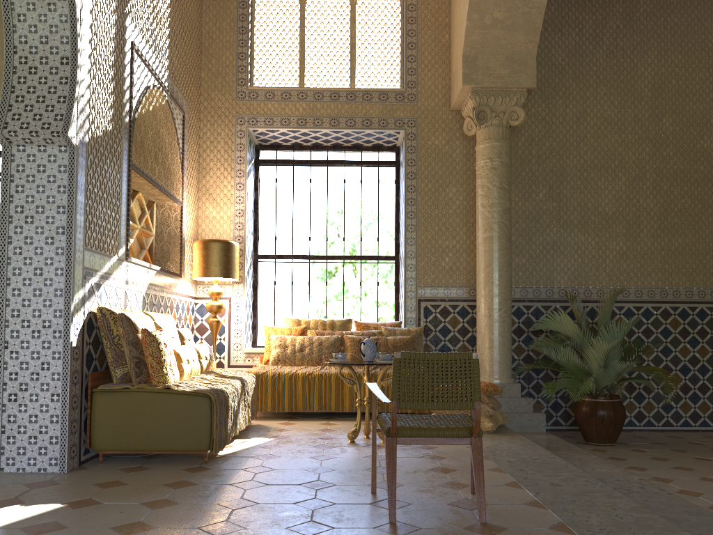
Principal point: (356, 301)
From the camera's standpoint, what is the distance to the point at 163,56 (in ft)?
28.9

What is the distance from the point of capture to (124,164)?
7.27 m

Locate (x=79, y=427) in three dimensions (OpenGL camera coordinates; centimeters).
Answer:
(-274, -124, -608)

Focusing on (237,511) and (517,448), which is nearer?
(237,511)

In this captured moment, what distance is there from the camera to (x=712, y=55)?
1124cm

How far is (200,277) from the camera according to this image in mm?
9777

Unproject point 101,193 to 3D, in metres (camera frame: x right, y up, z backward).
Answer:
(-2.74, 1.16, -6.61)

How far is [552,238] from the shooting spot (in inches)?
434

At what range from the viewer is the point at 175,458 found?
6.48m

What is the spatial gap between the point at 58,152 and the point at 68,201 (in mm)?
488

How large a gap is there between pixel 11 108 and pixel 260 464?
13.7ft

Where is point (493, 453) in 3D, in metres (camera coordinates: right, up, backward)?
(1.53, -1.70, -6.89)

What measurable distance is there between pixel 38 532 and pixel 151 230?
5.76 meters

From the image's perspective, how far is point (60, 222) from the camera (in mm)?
5879

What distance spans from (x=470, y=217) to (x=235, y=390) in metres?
5.69

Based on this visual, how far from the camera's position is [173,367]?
6577mm

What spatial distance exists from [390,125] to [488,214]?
8.20 feet

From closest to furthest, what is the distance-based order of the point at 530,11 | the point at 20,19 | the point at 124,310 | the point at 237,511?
1. the point at 237,511
2. the point at 20,19
3. the point at 124,310
4. the point at 530,11

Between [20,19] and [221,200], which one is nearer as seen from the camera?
[20,19]

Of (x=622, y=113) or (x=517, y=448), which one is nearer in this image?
(x=517, y=448)

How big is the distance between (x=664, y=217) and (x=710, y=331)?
2.19 m

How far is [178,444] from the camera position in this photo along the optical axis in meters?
6.17

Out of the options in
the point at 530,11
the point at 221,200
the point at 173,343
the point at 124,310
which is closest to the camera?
the point at 124,310
